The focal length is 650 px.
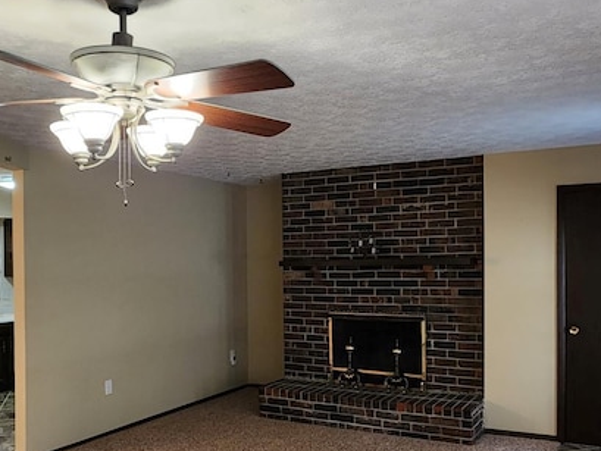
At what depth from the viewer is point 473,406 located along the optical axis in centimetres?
509

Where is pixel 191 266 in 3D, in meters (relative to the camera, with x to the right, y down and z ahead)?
(-1.07, 0.40, 6.30)

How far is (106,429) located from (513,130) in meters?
3.78

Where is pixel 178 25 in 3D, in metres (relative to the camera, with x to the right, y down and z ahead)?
(-0.44, -0.71, 2.34)

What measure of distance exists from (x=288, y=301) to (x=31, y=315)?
2564mm

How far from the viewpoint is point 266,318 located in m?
6.99

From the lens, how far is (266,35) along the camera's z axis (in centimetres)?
248

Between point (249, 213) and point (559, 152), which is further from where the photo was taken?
point (249, 213)

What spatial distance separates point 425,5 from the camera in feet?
7.35

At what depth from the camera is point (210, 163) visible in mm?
5543

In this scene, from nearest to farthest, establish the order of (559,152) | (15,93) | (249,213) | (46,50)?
(46,50), (15,93), (559,152), (249,213)

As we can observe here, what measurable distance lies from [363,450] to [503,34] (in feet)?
10.6

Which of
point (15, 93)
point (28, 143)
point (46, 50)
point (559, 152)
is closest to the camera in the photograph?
point (46, 50)

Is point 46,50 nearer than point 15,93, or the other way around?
point 46,50

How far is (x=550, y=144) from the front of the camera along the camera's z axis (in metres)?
5.02

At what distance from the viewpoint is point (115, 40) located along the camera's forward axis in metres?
1.98

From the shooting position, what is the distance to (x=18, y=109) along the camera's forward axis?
11.3 feet

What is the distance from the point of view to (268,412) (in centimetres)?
565

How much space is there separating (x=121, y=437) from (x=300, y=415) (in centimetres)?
151

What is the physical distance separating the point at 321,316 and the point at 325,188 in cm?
120

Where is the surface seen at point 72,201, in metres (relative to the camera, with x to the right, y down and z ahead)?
(-1.74, -0.18, 4.88)

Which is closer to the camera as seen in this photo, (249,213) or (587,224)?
(587,224)

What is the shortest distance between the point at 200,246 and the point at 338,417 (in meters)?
2.21
